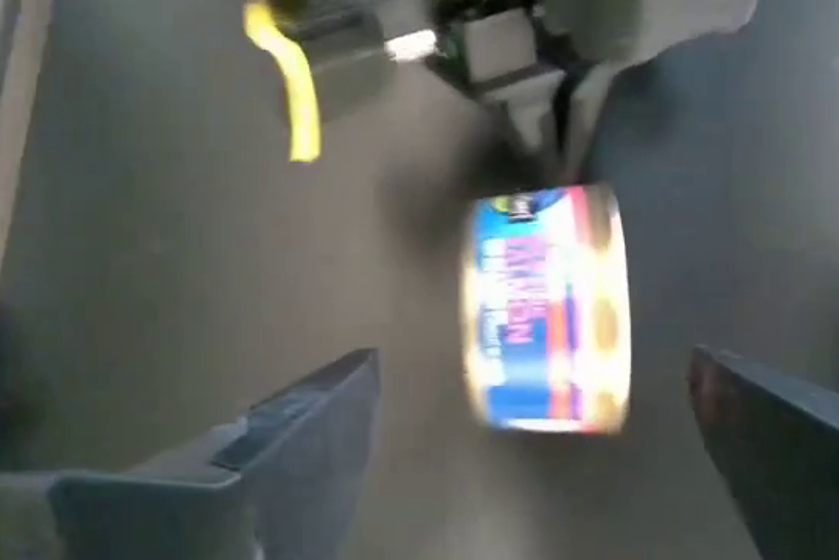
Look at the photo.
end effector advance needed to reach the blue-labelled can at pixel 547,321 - 44 mm
